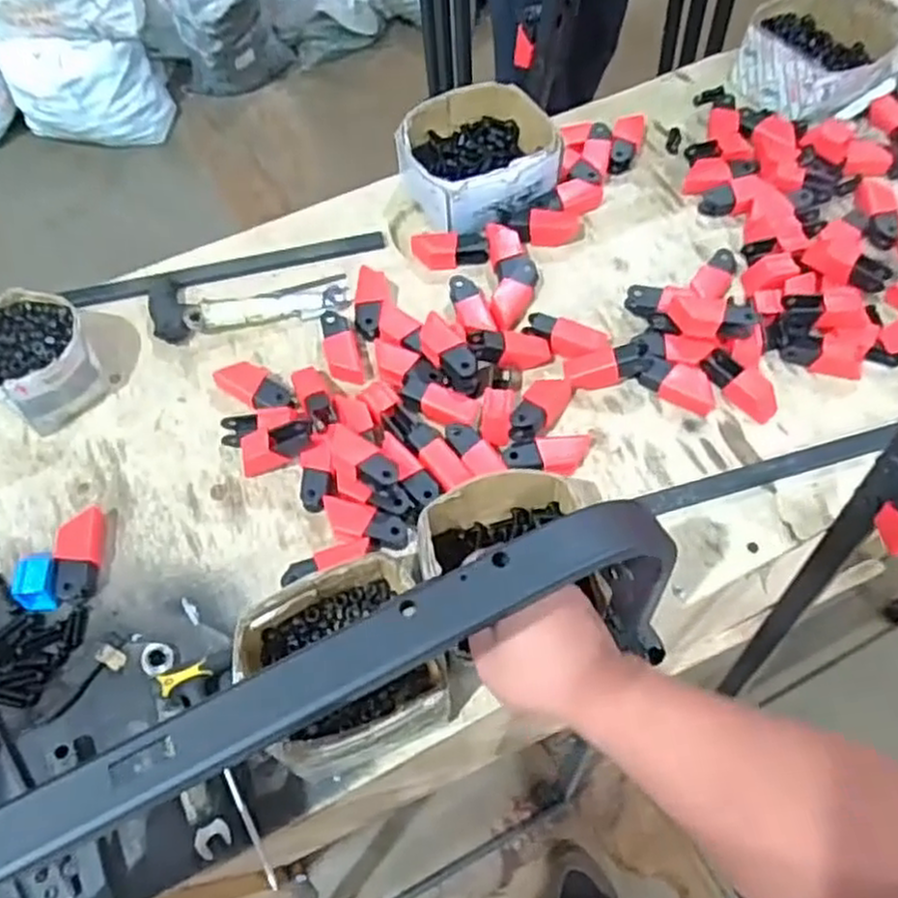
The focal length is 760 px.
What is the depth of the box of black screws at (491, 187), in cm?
90.3
